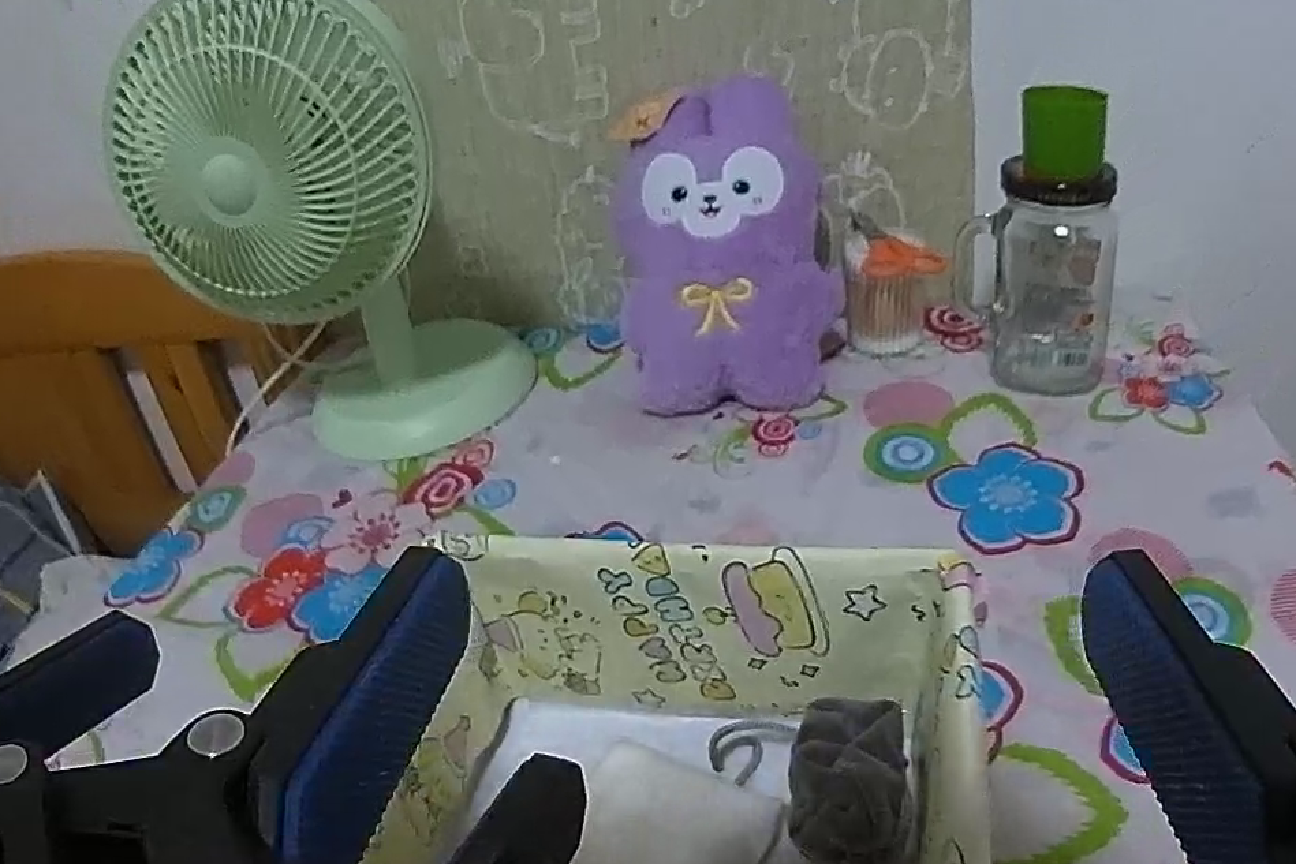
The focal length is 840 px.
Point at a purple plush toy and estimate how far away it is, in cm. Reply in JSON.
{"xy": [729, 309], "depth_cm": 50.5}
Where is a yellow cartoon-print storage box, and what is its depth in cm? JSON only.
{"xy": [609, 623], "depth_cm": 28.4}
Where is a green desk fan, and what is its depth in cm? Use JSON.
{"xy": [268, 142], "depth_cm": 36.7}
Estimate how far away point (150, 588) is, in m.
0.385
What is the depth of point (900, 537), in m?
0.411
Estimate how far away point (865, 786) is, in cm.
21.8
